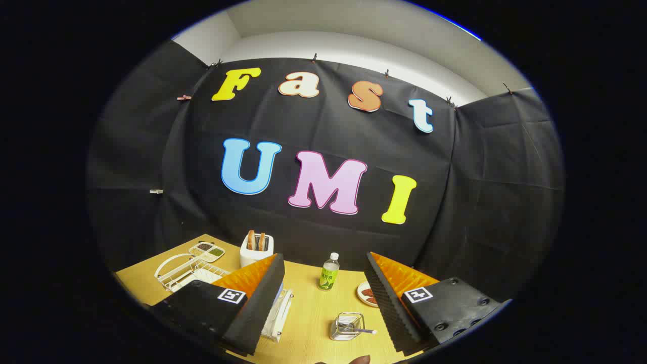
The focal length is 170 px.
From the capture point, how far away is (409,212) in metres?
0.843

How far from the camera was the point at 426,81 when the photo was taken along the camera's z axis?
85.7 cm

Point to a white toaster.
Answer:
(256, 248)

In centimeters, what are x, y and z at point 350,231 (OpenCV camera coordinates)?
(11.3, 25.1, 80.8)

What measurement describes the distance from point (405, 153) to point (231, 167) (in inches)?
36.37

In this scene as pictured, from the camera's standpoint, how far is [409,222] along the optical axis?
0.847 metres

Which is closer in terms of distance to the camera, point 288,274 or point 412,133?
point 288,274

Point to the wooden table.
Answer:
[308,323]

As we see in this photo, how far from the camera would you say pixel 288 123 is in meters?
0.753

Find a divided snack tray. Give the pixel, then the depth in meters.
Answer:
(206,251), 0.557 meters

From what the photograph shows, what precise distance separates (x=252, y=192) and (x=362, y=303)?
743mm

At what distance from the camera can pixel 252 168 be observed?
74.6 centimetres

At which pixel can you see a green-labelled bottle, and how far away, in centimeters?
[329, 272], 51.4 centimeters

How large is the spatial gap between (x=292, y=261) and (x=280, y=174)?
1.719 ft

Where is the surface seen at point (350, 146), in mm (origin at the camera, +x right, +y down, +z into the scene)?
(107, -236, 787)

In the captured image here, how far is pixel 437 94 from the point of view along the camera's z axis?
34.33 inches

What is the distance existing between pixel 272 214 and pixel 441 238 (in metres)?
1.003

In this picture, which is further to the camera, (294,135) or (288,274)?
(294,135)

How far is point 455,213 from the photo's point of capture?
78.3cm

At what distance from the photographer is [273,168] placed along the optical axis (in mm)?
757
